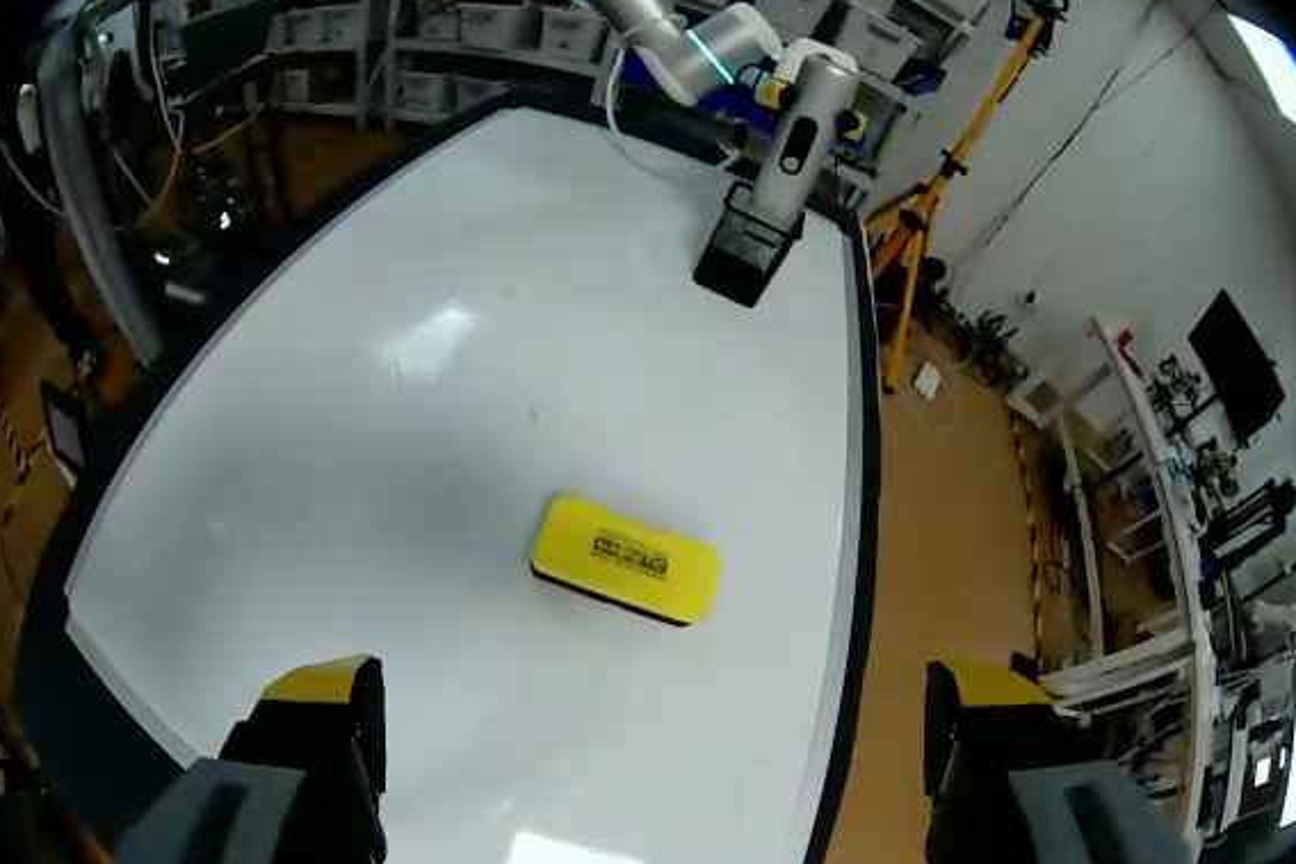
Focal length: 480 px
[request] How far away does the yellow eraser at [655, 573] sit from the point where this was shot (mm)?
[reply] Approximately 281 mm.
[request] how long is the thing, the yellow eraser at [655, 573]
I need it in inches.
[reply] 4.3 in.
